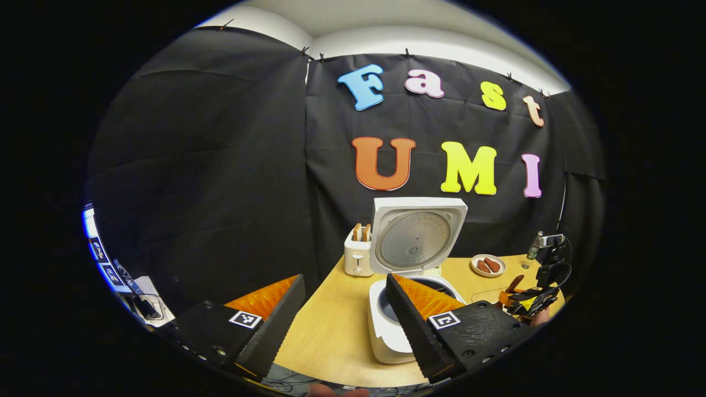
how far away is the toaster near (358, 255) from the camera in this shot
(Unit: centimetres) ~59.2 cm
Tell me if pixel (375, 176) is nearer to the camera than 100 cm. Yes
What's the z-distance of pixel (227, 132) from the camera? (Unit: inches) ~19.0 in
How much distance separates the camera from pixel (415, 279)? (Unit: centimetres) ~41.2 cm
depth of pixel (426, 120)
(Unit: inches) ~29.8 in
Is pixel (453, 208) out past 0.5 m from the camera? No
